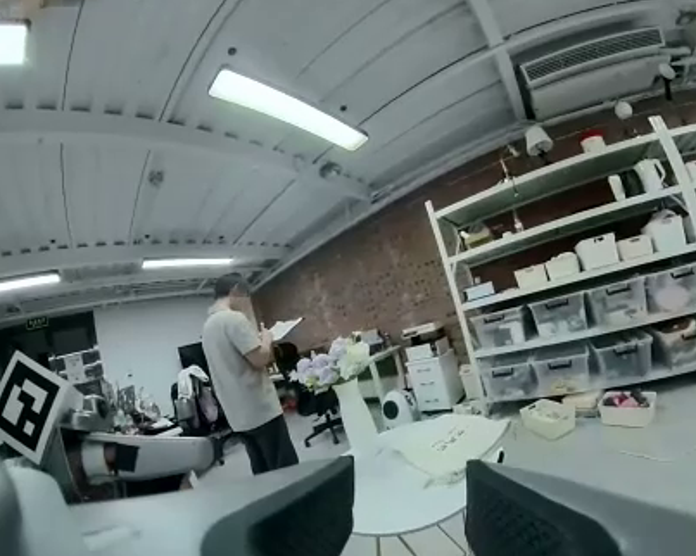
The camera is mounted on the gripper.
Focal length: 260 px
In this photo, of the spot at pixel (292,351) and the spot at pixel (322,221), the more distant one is the spot at pixel (322,221).
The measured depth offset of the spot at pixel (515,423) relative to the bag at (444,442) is 0.95 metres.
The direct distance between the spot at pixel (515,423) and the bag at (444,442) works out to 1.54 metres.
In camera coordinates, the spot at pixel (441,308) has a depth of 2.83 metres.
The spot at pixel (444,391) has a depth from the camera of 2.23 metres.
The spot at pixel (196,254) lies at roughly 3.75 metres from the camera.
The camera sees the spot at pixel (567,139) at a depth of 1.85 metres.
